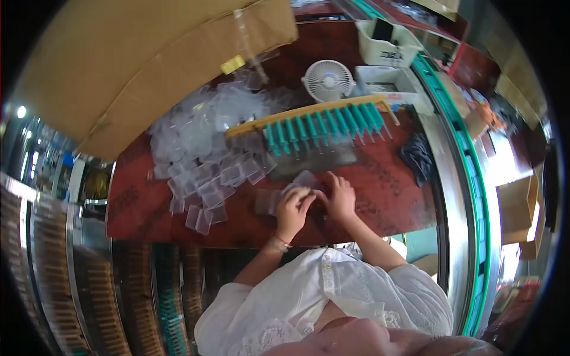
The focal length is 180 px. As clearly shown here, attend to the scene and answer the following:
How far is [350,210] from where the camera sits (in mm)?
451

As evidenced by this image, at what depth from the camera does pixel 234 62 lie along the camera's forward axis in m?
0.345

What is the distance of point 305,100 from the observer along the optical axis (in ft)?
2.247

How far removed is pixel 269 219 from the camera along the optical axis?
583 mm

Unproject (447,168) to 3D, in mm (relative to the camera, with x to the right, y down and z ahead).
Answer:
(610, -60, 444)

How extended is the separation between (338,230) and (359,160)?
23.4 centimetres

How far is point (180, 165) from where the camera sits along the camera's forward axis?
607 mm

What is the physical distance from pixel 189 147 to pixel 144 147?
0.610 feet

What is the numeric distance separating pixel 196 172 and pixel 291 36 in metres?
0.540

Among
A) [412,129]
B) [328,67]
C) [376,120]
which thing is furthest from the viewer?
[412,129]

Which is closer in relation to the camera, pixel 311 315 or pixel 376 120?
pixel 311 315

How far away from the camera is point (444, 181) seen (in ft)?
1.446

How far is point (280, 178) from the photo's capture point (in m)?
0.577

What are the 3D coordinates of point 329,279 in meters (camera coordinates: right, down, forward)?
(0.087, 0.157, 0.269)

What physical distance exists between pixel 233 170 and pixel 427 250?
167.3 cm

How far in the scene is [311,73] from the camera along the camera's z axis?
504mm

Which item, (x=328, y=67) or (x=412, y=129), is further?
(x=412, y=129)

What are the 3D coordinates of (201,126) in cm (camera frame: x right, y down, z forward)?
(-24.4, -18.6, 52.8)

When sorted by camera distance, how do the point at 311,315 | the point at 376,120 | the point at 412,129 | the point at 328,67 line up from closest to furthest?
the point at 311,315
the point at 376,120
the point at 328,67
the point at 412,129

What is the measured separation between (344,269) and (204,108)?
57.5 cm

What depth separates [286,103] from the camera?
2.191ft

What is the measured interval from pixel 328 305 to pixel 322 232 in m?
0.304
